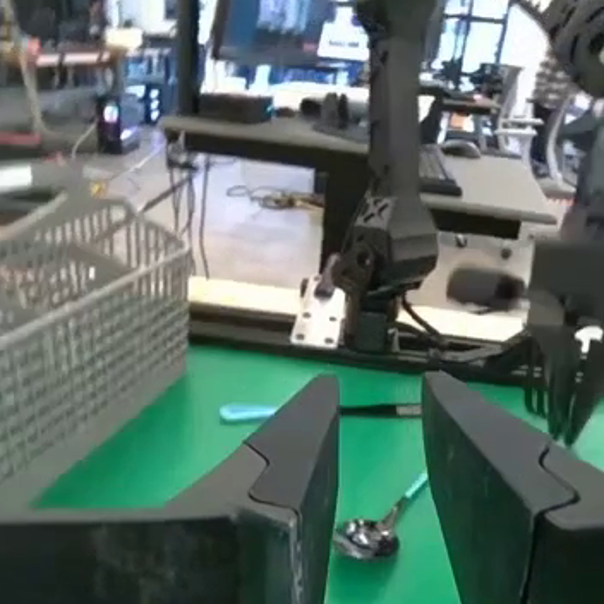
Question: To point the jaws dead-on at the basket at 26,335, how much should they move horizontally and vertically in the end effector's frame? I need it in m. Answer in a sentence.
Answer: The in-plane displacement from the gripper axis to the basket at 26,335 amounts to 0.202 metres to the left and 0.078 metres down.

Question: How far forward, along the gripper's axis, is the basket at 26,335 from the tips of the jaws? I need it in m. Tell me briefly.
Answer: 0.220 metres in the pointing direction.

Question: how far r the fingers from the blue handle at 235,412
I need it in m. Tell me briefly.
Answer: 0.407 metres.

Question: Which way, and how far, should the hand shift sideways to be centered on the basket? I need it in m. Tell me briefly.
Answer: Something like 0.202 metres to the left.

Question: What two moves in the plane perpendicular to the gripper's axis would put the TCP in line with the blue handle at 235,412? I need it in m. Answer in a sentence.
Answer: The gripper should go 0.099 metres to the left and 0.202 metres down.

